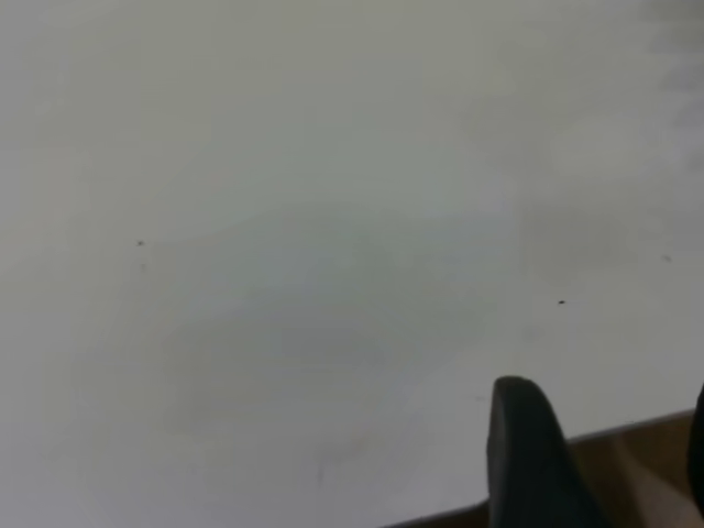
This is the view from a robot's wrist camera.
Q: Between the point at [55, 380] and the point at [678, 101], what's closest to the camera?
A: The point at [55, 380].
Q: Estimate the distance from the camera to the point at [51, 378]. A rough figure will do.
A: 440 mm.
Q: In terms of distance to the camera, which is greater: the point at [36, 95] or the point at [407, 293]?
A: The point at [36, 95].
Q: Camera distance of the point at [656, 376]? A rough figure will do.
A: 435 mm.
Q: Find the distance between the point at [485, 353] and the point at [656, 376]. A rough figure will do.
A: 108 mm.
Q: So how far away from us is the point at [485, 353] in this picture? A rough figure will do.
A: 443 mm.
